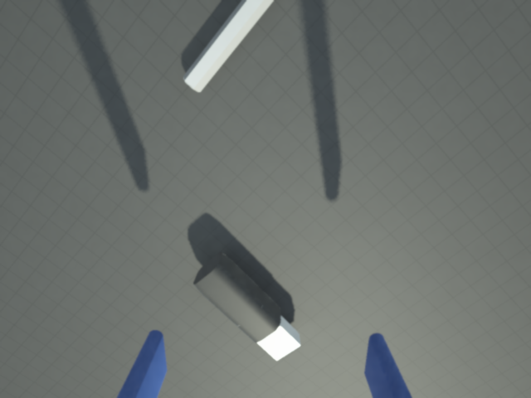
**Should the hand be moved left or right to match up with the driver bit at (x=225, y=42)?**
I'd say left.

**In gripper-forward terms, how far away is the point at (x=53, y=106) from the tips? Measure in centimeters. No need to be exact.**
I'd say 4 cm.

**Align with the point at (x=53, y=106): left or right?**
Hmm, left.

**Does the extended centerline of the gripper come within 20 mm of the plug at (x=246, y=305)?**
yep

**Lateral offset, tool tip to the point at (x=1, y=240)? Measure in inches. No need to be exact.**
It comes to 5 in to the left.

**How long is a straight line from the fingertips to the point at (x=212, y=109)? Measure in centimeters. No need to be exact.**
Around 9 cm, I'd say.

